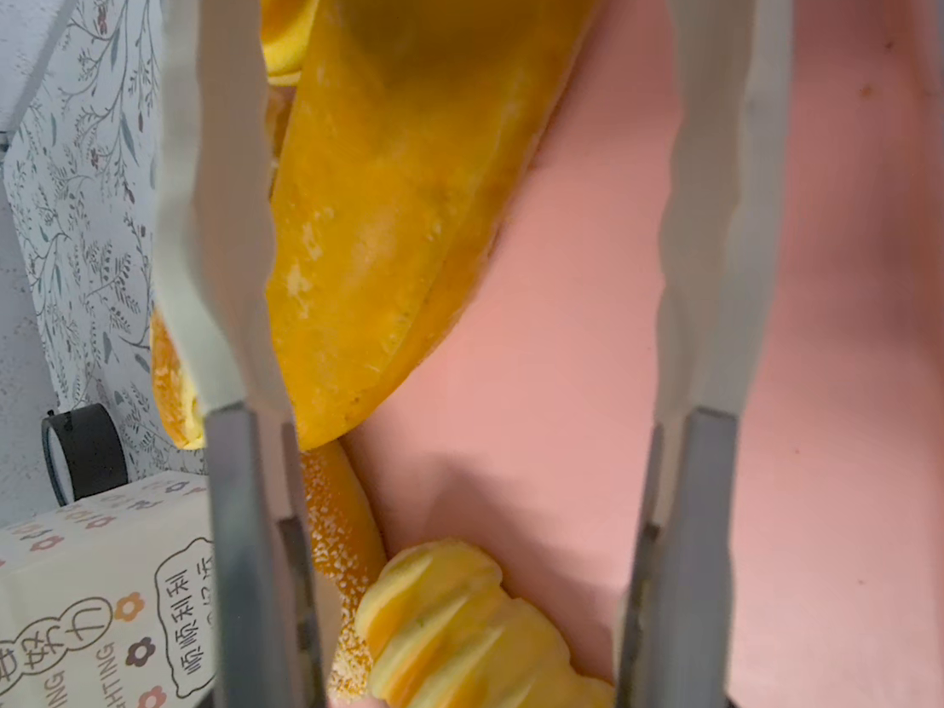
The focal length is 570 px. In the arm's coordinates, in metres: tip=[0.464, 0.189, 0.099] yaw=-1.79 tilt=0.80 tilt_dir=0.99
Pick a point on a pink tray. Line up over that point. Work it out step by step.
Pink tray: at (499, 456)
Going straight down, the gripper lands at: (664, 493)
Gap right in the picture ≈ -0.055 m
Gap up in the picture ≈ -0.007 m, ignoring height (the point only appears above the landing spot because of the viewpoint)
Picture right, in the arm's axes = (cos(yaw), sin(yaw)) = (cos(-1.79), sin(-1.79)) = (-0.217, -0.976)
Picture up, in the arm's axes = (-sin(yaw), cos(yaw)) = (0.976, -0.217)
Move = gap right * picture right + gap up * picture up = -0.055 * (-0.217, -0.976) + (-0.007) * (0.976, -0.217) = (0.005, 0.055) m
Target = tip + move = (0.464, 0.189) + (0.005, 0.055) = (0.469, 0.244) m
Distance to move = sqrt(0.005^2 + 0.055^2) = 0.055 m
Lined up to begin with (within 0.02 m)? 0.055 >= 0.02, so no
